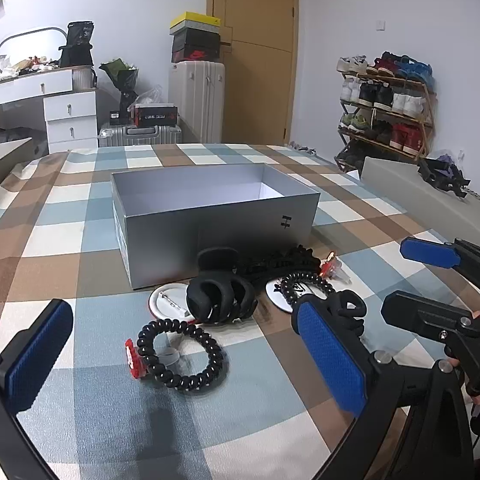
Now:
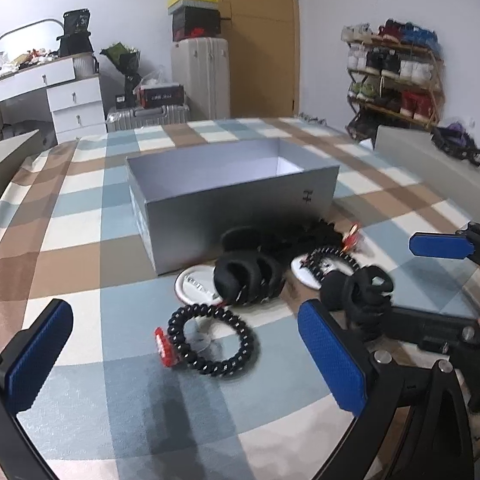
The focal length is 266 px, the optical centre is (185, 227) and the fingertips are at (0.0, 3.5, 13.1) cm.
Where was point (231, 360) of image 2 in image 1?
[199, 376]
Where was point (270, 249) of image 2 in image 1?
[245, 272]
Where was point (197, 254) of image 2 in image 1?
[173, 272]
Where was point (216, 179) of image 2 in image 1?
[198, 199]
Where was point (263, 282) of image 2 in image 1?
[235, 303]
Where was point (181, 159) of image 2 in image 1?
[167, 178]
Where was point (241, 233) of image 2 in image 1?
[218, 254]
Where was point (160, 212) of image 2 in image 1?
[140, 227]
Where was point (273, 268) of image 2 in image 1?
[246, 290]
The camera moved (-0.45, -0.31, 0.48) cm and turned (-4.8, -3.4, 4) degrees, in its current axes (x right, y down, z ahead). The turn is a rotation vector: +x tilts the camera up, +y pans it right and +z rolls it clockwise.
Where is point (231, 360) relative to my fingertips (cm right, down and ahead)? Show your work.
Match in image 1: (199, 376)
Lens distortion: too large to triangulate
Estimated depth ≈ 13.0 cm
Right of the camera ≈ 2.5 cm
Down from the camera ≈ 7.2 cm
Offset = (right, down, depth) − fingertips = (2.5, 7.2, 13.0) − (0.0, 3.5, 13.1) = (2.5, 3.7, -0.1) cm
Between the fingers? no
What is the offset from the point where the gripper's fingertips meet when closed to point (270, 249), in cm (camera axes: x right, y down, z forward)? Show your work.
Match in image 1: (245, 272)
Lens distortion: small
Corrected for the turn = (245, 272) rotated by (4.8, 3.4, -4) degrees = (263, 245)
Parallax in x = 263 − 270 = -7 px, too small to triangulate
Estimated depth ≈ 19.3 cm
Right of the camera ≈ 6.4 cm
Down from the camera ≈ 1.7 cm
Offset = (right, down, depth) − fingertips = (6.4, 1.7, 19.3) − (0.0, 3.5, 13.1) = (6.4, -1.8, 6.2) cm
Between the fingers? no
